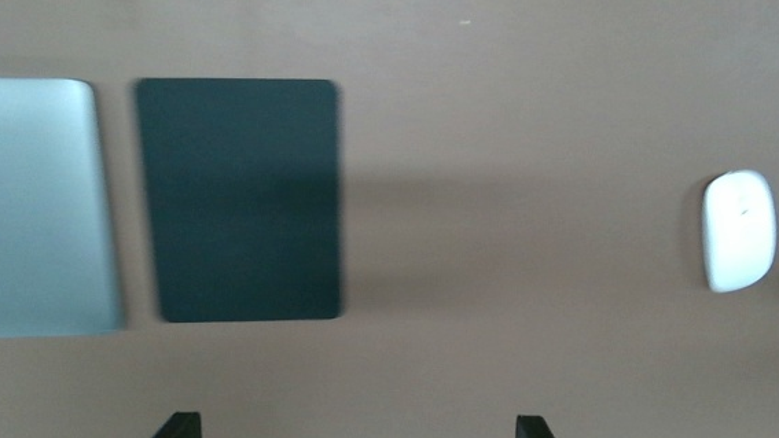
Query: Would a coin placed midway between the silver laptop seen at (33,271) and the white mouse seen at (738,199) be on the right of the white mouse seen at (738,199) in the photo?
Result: no
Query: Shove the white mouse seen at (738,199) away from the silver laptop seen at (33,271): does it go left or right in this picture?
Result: right
